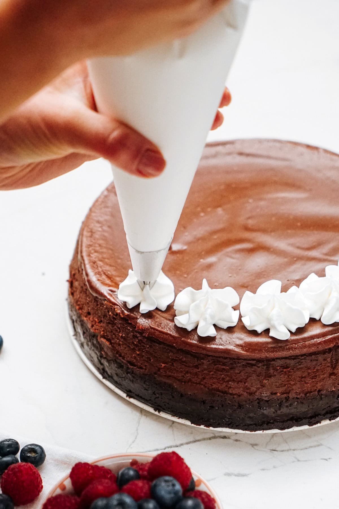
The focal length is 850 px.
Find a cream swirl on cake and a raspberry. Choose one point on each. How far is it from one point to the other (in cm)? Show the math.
Cream swirl on cake: pixel (274, 310), depth ≈ 48.8 cm
Raspberry: pixel (88, 475), depth ≈ 41.0 cm
Difference across the image ≈ 12.4 cm
Depth difference = 48.8 − 41.0 = 7.8 cm
Total distance = √(difference across the image² + depth difference²) = √(12.4² + 7.8²) = 14.6 cm
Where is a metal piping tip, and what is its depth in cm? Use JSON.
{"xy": [147, 264], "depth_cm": 44.0}
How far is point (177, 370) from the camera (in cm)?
50.0
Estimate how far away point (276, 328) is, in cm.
48.4
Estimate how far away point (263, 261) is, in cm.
53.8
